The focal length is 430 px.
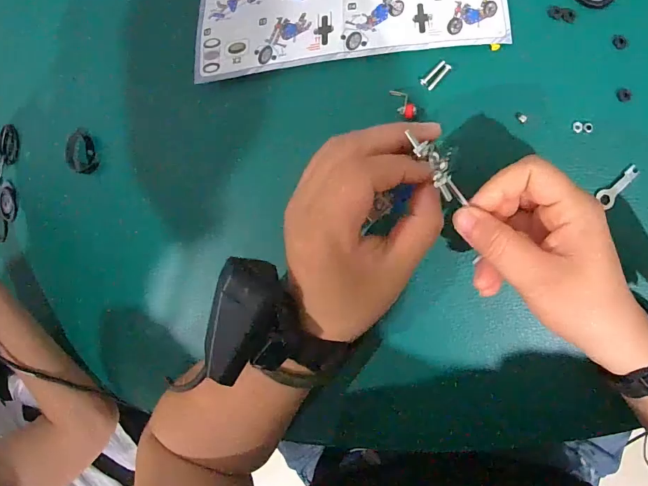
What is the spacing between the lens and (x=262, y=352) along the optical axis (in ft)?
0.746

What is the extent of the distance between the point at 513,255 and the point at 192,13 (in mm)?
290

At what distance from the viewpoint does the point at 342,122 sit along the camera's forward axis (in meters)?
0.280

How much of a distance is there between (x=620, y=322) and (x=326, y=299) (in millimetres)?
152

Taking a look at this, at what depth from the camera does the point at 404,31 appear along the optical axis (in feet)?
0.856

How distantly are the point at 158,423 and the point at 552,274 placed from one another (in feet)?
0.966

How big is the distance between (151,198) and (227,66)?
0.385 ft

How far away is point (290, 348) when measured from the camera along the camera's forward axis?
234 mm

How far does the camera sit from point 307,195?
0.207 meters

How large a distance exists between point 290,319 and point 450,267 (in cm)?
11.5

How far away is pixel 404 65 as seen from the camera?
267 mm

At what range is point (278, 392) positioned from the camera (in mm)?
276

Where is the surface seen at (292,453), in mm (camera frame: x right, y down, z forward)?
(-55, 261, 497)

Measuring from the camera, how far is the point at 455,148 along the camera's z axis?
268 millimetres

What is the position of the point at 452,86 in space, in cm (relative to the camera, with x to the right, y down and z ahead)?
(8.2, -10.3, 26.1)

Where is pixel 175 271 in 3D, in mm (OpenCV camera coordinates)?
(-119, 25, 330)

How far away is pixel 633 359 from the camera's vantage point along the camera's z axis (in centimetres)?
18.5
